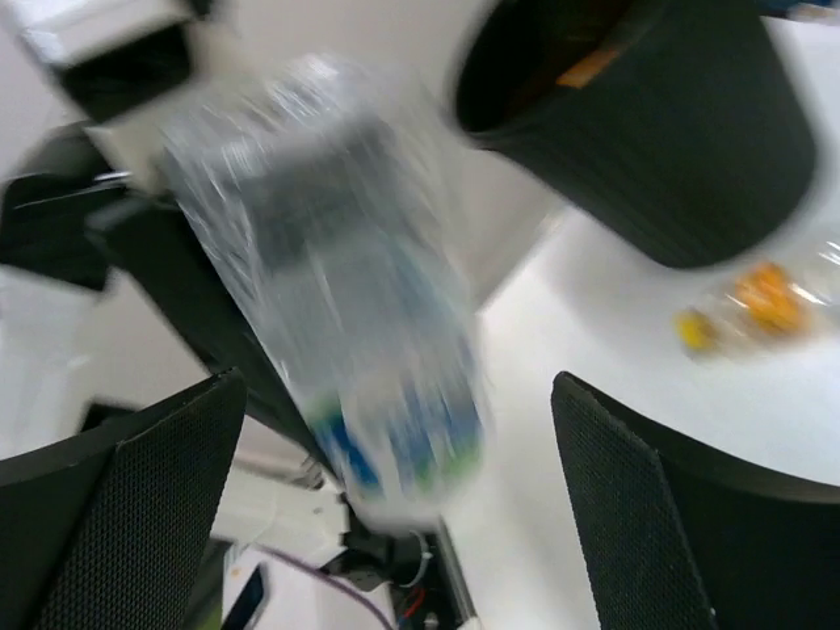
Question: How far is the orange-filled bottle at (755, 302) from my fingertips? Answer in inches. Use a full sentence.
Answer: The straight-line distance between the gripper tips and the orange-filled bottle at (755, 302) is 16.0 in.

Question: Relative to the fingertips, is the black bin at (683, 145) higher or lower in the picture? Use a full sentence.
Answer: The black bin at (683, 145) is higher in the picture.

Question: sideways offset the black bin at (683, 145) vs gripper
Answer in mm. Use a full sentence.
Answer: Measured sideways from the fingers, the position of the black bin at (683, 145) is 201 mm right.

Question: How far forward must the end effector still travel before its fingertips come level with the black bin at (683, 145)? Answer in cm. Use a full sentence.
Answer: The approach depth from the fingertips to the black bin at (683, 145) is about 26.4 cm.

